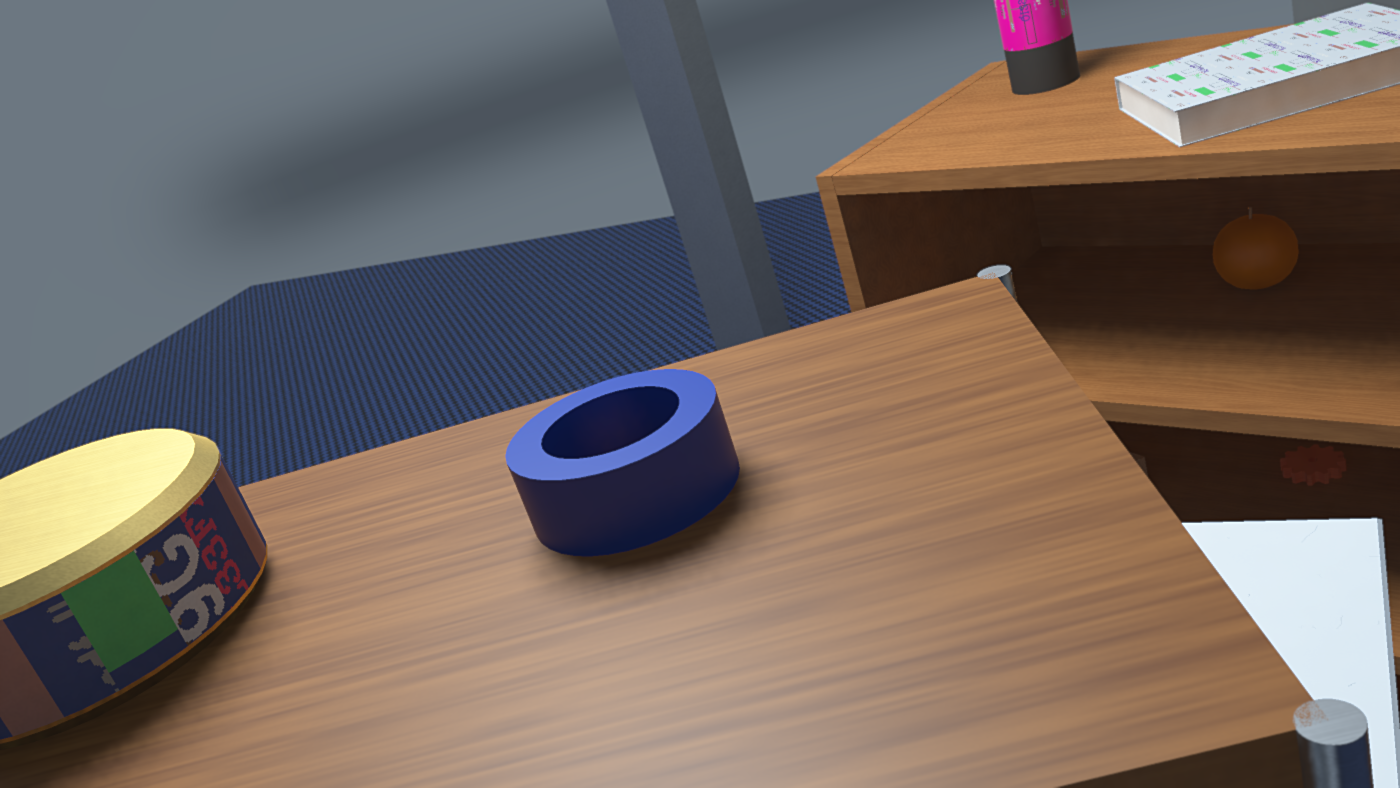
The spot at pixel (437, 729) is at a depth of 22.0 cm.
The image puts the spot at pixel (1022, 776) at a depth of 17.0 cm.
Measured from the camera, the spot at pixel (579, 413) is 28.6 cm away.
